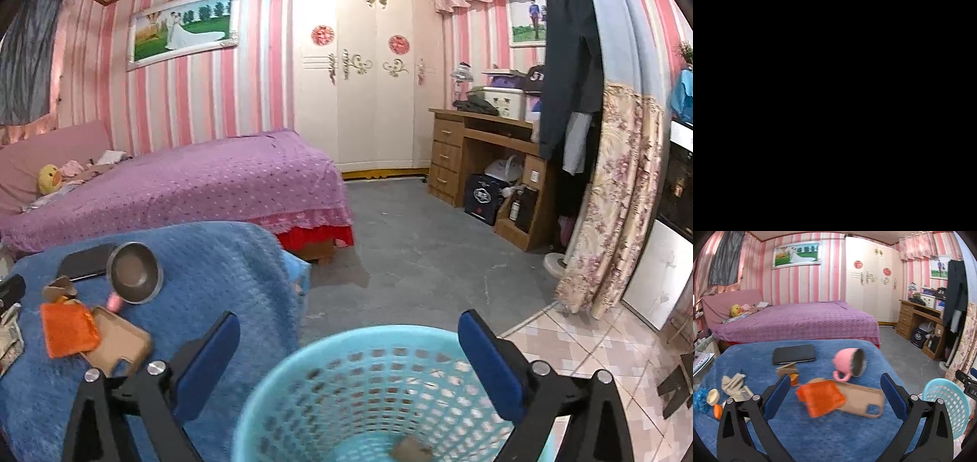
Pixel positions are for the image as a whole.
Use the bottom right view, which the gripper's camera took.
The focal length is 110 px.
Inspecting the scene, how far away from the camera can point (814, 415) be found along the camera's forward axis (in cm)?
16.7

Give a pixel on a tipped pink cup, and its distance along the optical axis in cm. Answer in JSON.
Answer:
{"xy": [849, 363], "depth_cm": 25.7}

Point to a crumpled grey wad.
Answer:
[733,384]

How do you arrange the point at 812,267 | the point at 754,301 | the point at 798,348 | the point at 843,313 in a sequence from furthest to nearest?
the point at 812,267
the point at 754,301
the point at 843,313
the point at 798,348

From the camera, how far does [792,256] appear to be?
2.00 metres

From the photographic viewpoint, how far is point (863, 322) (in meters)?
0.99

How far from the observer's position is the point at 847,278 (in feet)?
6.56

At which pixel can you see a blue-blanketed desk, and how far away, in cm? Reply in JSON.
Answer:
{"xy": [817, 435], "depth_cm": 14.5}

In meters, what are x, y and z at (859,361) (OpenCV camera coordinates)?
(0.071, 0.051, 0.318)

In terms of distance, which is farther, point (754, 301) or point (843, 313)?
point (754, 301)

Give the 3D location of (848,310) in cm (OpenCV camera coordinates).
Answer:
(16.4, -39.9, 126.8)

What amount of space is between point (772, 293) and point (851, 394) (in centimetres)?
312.9

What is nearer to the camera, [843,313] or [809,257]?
[843,313]

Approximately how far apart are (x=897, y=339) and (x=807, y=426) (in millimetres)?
2066

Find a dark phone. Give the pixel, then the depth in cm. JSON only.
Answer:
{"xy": [793, 354], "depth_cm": 35.5}

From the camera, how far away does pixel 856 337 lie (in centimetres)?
104.0

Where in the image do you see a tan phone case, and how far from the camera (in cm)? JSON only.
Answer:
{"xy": [863, 399], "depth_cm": 21.8}

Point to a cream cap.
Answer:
[712,396]

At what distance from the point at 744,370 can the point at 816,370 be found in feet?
0.84

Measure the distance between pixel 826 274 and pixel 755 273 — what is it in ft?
6.53

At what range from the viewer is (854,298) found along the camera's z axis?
2211mm

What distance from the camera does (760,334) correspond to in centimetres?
88.3

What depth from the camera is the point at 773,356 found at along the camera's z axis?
335mm
